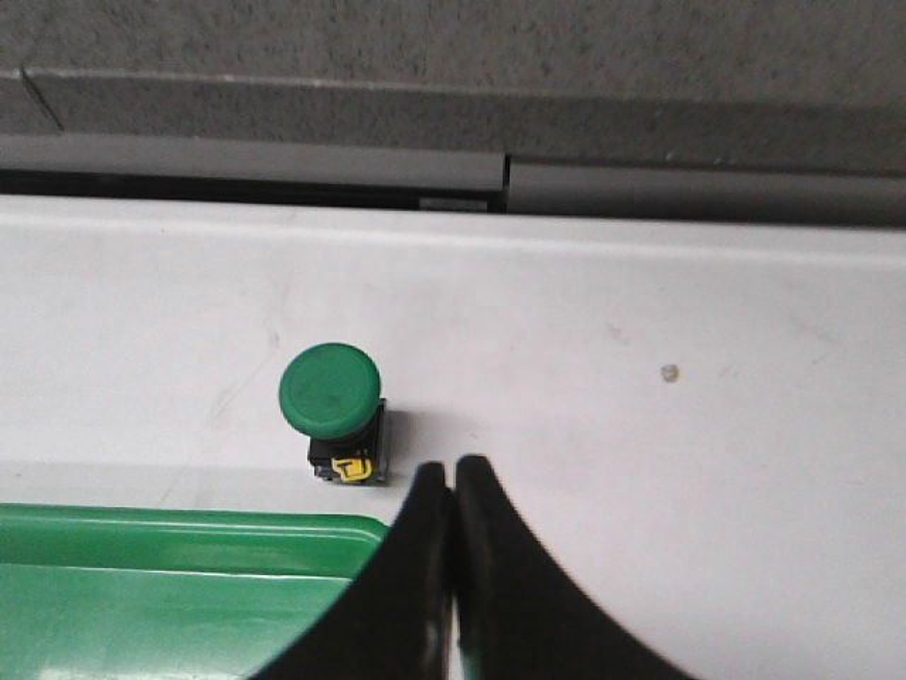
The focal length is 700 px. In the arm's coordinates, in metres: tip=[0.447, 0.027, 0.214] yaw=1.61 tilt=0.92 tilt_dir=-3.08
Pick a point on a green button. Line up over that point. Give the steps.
Green button: pixel (331, 383)
Going straight down, the gripper lands at: (479, 660)
Error right in the picture: about -0.051 m
Error up in the picture: about 0.084 m
Picture right, in the arm's axes = (cos(yaw), sin(yaw)) = (cos(1.61), sin(1.61)) = (-0.039, 0.999)
Picture up, in the arm's axes = (-sin(yaw), cos(yaw)) = (-0.999, -0.039)
Move = error right * picture right + error up * picture up = -0.051 * (-0.039, 0.999) + 0.084 * (-0.999, -0.039) = (-0.082, -0.054) m
Goal = tip + move = (0.447, 0.027) + (-0.082, -0.054) = (0.365, -0.027) m
Length of the move = sqrt((-0.082)^2 + (-0.054)^2) = 0.098 m
Lined up to begin with (within 0.02 m)? 0.098 >= 0.02, so no
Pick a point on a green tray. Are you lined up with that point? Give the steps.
Green tray: pixel (115, 594)
Going straight down, the gripper lands at: (479, 660)
Error right in the picture: about -0.153 m
Error up in the picture: about 0.027 m
Picture right, in the arm's axes = (cos(yaw), sin(yaw)) = (cos(1.61), sin(1.61)) = (-0.039, 0.999)
Picture up, in the arm's axes = (-sin(yaw), cos(yaw)) = (-0.999, -0.039)
Move = error right * picture right + error up * picture up = -0.153 * (-0.039, 0.999) + 0.027 * (-0.999, -0.039) = (-0.021, -0.154) m
Goal = tip + move = (0.447, 0.027) + (-0.021, -0.154) = (0.426, -0.127) m
Length of the move = sqrt((-0.021)^2 + (-0.154)^2) = 0.155 m
Lined up (within 0.02 m)? 0.155 >= 0.02, so no
